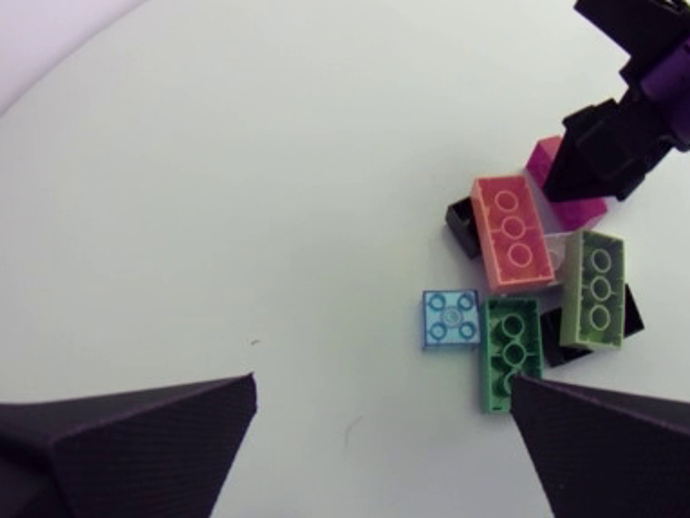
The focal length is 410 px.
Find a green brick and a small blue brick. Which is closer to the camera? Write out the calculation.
Green brick: at (593, 282), depth: about 20.3 cm
Small blue brick: at (448, 304), depth: about 22.5 cm
Comparison: 20.3 < 22.5
Closer: green brick
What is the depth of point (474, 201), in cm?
22.8
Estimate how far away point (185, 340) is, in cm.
24.1
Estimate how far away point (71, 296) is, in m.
0.25
